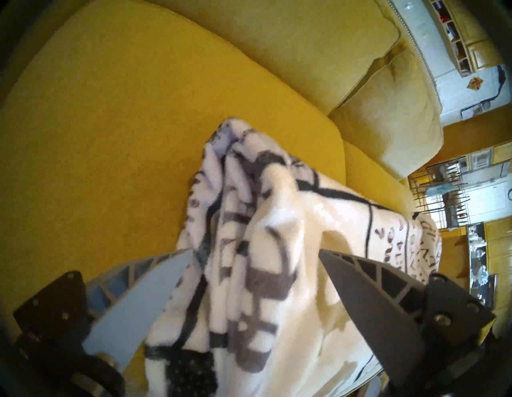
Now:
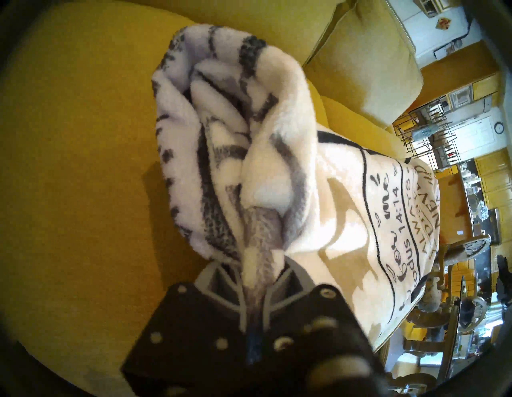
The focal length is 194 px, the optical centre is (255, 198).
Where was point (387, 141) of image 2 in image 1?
[399, 194]
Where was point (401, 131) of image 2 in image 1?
[417, 184]
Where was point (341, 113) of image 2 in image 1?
[359, 160]
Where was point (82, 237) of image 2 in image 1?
[120, 225]
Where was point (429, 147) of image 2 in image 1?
[441, 205]
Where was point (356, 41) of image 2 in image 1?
[385, 96]
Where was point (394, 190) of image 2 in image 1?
[399, 244]
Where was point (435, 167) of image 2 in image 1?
[444, 226]
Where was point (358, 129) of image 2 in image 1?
[373, 178]
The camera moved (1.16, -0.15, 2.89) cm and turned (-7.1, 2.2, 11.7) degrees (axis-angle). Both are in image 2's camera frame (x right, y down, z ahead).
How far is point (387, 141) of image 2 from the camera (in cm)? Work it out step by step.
Same point in image 1: (399, 194)
Lens distortion: too large to triangulate
Depth by eye ≈ 64.9 cm
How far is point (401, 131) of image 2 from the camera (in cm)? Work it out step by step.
Same point in image 1: (417, 184)
Lens distortion: too large to triangulate
Depth by eye ≈ 326.0 cm
